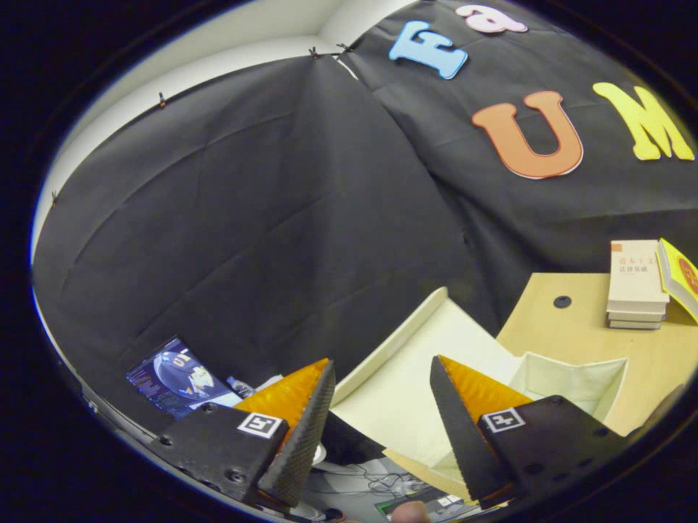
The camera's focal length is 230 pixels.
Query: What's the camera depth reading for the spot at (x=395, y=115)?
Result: Around 0.697 metres.
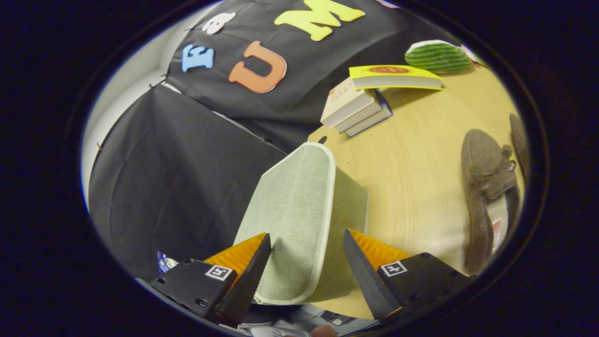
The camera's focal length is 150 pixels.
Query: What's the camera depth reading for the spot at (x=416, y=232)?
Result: Around 0.159 metres.
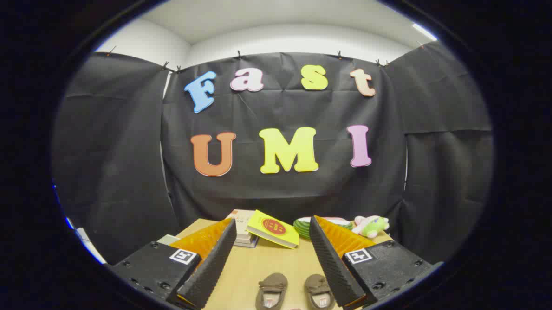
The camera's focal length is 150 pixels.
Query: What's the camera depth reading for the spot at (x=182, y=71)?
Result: Around 0.859 metres.
